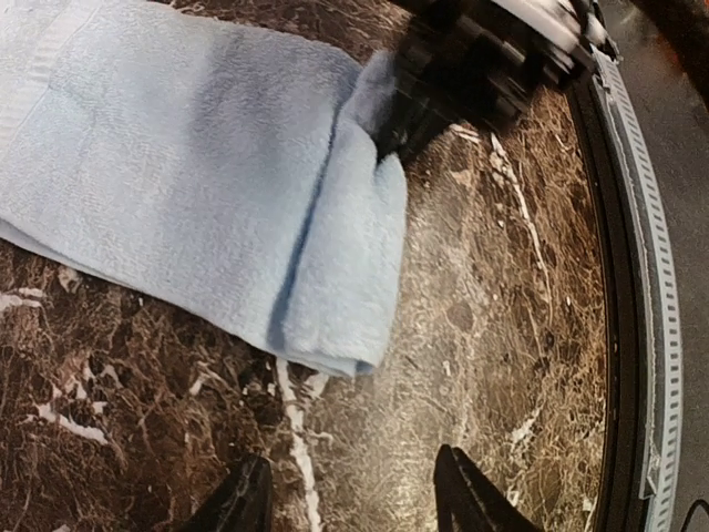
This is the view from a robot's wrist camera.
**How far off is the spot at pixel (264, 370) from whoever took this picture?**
0.163 m.

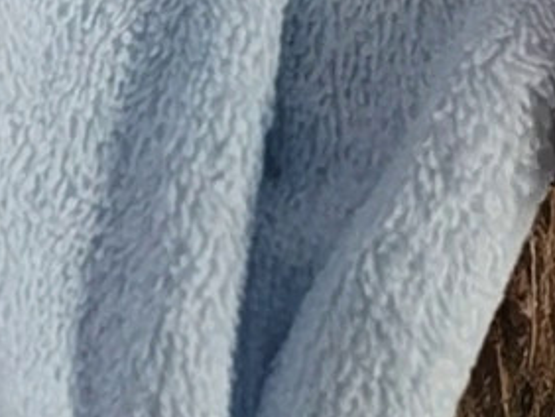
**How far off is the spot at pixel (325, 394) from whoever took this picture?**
0.075 m.

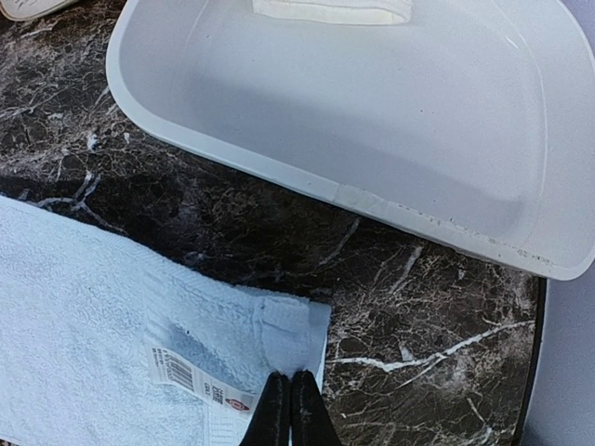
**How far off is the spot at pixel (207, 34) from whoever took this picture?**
0.209 m.

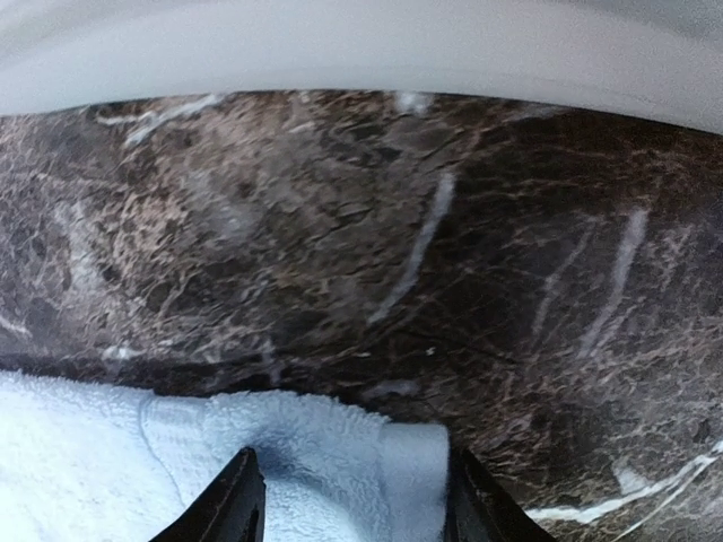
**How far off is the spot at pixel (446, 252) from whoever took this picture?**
0.090 m.

